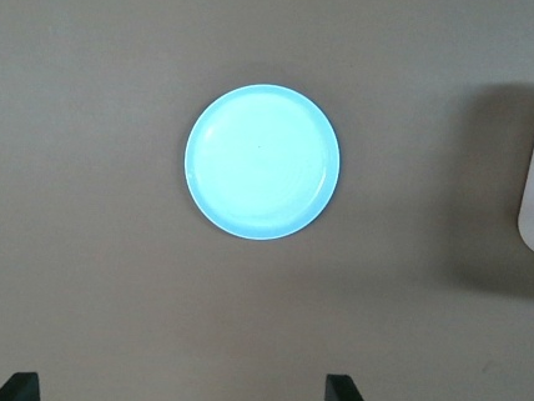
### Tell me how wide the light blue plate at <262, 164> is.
186 mm

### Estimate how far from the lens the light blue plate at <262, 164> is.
596 mm

